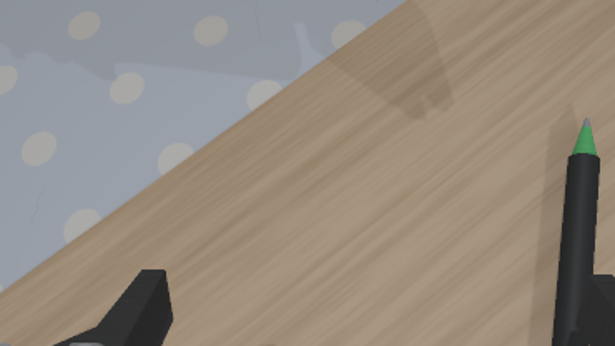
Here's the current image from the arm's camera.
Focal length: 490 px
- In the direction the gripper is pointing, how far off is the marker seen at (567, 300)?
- about 3.7cm
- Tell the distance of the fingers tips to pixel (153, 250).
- about 11.9cm
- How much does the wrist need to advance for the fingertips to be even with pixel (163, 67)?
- about 13.9cm
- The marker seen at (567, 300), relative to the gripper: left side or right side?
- right
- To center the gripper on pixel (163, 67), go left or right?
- left
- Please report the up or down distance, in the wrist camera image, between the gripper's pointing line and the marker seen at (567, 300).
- 3.0cm down
